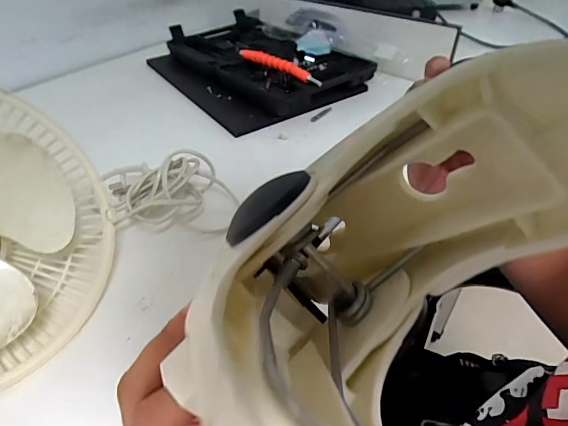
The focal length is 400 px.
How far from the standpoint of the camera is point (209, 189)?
45.0cm

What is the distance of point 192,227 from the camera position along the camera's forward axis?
1.318ft

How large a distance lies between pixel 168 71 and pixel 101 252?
46.2 centimetres

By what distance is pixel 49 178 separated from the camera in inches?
12.02

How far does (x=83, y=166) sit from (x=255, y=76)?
0.38m

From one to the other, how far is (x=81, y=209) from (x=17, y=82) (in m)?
0.54

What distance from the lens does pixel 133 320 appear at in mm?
323

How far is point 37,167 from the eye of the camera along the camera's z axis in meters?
0.30

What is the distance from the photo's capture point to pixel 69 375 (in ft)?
0.95

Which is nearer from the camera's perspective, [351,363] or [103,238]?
[351,363]

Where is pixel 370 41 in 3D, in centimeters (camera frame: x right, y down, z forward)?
(14.2, -28.1, 65.0)

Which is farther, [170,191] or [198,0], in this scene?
[198,0]

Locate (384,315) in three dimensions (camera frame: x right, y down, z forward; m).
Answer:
(0.030, 0.031, 0.123)

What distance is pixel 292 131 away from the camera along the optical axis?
54.8cm

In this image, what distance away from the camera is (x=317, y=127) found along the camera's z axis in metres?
0.57

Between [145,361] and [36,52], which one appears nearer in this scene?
[145,361]

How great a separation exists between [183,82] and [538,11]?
0.90 meters

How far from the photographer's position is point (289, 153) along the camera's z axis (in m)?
0.55

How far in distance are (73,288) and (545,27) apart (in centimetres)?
121.7

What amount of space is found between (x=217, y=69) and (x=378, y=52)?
266 mm

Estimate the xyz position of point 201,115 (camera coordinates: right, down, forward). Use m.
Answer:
(-0.127, -0.150, 0.604)

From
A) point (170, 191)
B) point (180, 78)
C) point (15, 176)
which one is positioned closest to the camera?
point (15, 176)

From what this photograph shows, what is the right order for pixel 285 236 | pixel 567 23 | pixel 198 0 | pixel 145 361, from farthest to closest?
1. pixel 567 23
2. pixel 198 0
3. pixel 145 361
4. pixel 285 236
